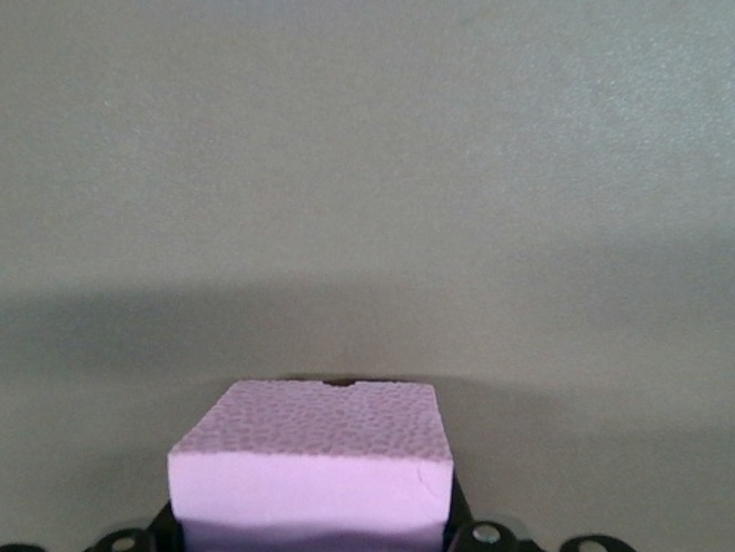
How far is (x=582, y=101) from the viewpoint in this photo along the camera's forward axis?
0.568ft

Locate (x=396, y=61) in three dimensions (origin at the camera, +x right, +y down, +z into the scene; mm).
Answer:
(9, -67, 176)

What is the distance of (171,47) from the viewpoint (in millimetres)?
181

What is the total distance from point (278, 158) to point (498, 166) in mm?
69

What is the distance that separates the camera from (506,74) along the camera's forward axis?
0.571 feet

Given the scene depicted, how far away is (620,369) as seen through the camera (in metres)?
0.18

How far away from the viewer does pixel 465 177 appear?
0.18 meters

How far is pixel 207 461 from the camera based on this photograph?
11.2cm

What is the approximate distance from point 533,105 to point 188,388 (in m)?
0.14

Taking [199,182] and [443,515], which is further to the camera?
[199,182]

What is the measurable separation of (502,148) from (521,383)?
0.07 meters

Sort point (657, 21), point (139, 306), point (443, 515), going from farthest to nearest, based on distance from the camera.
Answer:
1. point (139, 306)
2. point (657, 21)
3. point (443, 515)

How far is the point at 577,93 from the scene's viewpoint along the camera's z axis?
17.3 centimetres

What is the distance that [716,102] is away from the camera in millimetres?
170

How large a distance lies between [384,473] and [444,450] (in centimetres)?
1.4

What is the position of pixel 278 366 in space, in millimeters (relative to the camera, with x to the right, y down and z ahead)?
(-30, 30, 189)

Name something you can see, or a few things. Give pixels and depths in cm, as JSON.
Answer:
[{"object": "pink block", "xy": [312, 462], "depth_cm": 11.1}]

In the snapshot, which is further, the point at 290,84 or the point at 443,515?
the point at 290,84
